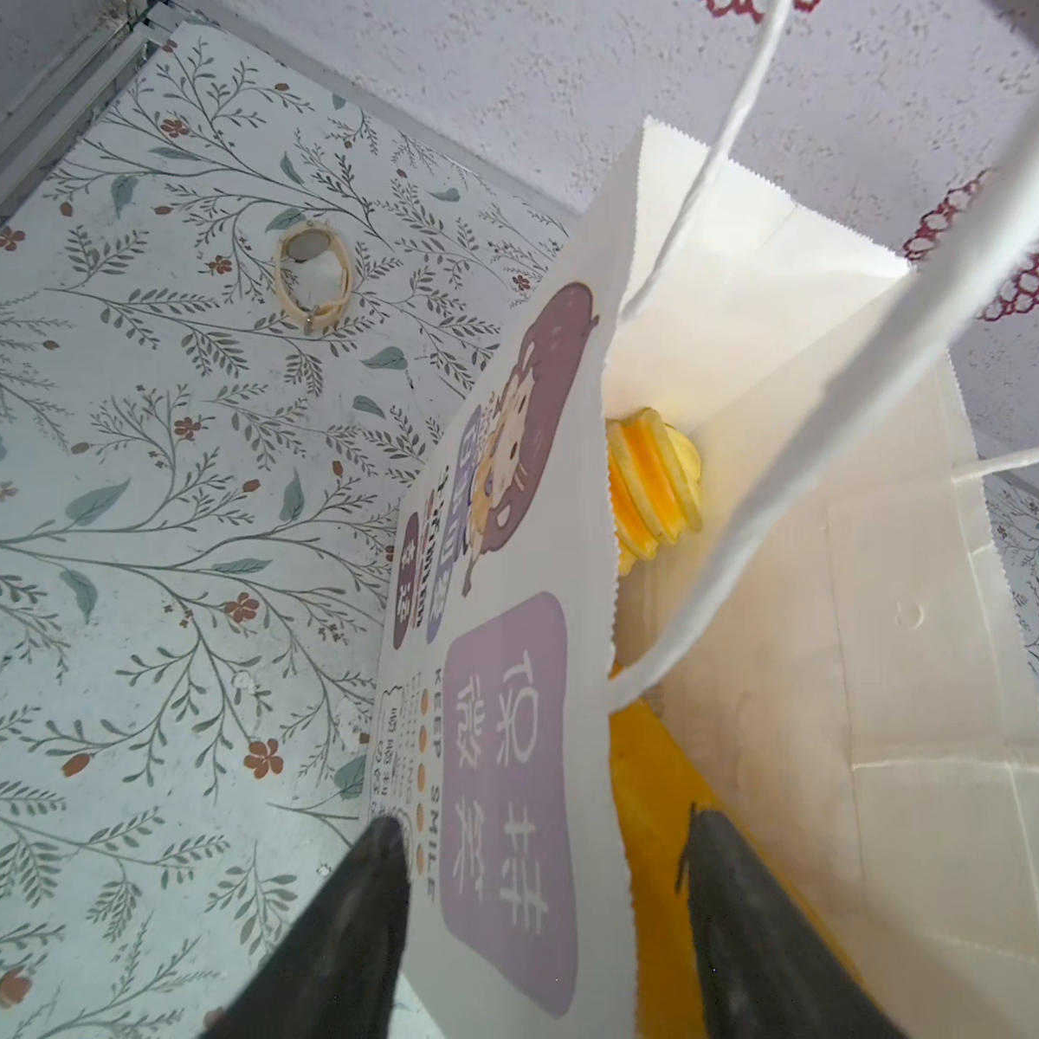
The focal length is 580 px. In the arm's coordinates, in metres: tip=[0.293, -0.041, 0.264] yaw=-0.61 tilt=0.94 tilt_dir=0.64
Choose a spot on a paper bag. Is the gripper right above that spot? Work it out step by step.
Paper bag: at (492, 708)
Spot straight below the gripper: (516, 842)
Error right in the picture ≈ 0.003 m
Error up in the picture ≈ 0.025 m
Picture right, in the arm's axes = (cos(yaw), sin(yaw)) = (cos(-0.61), sin(-0.61)) = (0.820, -0.573)
Picture up, in the arm's axes = (-sin(yaw), cos(yaw)) = (0.573, 0.820)
Move = error right · picture right + error up · picture up = 0.003 · (0.820, -0.573) + 0.025 · (0.573, 0.820) = (0.017, 0.019) m
New position = tip + move = (0.293, -0.041) + (0.017, 0.019) = (0.310, -0.022) m
Distance to move = √(0.017² + 0.019²) = 0.025 m
Lined up (within 0.02 m)? 0.025 ≥ 0.02, so no
